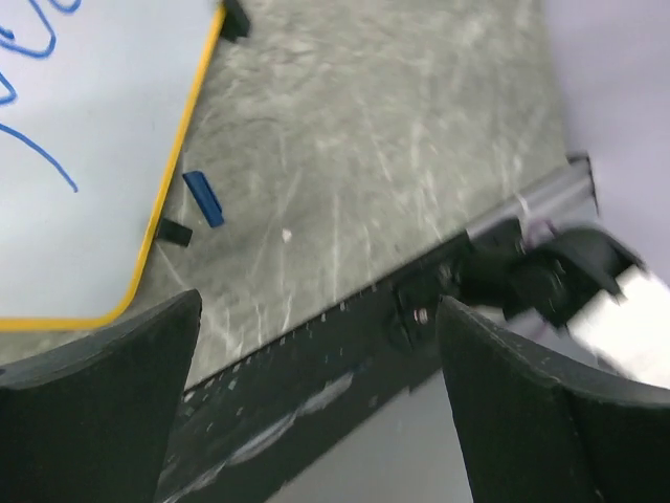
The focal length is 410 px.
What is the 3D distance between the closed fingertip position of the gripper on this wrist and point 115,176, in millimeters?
146

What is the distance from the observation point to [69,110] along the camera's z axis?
191 millimetres

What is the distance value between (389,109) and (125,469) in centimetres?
35.2

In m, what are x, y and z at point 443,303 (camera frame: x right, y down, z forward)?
(0.038, 0.017, 0.143)

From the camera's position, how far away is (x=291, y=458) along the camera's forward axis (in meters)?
0.340

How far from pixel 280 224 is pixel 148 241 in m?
0.105

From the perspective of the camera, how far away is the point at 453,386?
0.126m

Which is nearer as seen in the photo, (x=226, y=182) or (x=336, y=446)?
(x=226, y=182)

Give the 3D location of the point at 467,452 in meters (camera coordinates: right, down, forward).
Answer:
(0.037, 0.055, 0.112)

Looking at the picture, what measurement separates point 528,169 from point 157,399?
0.505 metres

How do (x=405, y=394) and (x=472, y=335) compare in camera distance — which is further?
(x=405, y=394)

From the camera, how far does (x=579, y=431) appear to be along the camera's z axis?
0.061 meters

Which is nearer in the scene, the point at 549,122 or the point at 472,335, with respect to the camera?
the point at 472,335

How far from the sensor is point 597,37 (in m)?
0.498

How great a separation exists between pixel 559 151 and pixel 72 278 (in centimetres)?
56.3

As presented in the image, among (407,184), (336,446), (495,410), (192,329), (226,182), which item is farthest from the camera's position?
(407,184)

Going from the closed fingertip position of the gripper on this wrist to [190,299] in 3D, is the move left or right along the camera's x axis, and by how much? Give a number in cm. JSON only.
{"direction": "left", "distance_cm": 4.2}

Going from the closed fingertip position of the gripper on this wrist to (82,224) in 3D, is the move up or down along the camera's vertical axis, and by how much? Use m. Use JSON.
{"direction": "up", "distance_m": 0.033}

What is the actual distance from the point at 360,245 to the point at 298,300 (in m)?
0.076

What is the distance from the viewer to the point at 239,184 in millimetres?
306

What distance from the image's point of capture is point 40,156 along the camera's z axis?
18.3cm

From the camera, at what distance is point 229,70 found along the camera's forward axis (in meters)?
0.296

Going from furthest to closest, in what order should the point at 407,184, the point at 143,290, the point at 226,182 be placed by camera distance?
the point at 407,184, the point at 226,182, the point at 143,290

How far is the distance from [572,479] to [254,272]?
0.271 m

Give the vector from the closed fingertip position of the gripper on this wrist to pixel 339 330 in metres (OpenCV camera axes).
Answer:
(0.011, 0.050, 0.212)

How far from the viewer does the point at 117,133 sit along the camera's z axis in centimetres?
21.6

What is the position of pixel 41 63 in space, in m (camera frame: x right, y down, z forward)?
(-0.126, -0.082, 0.175)
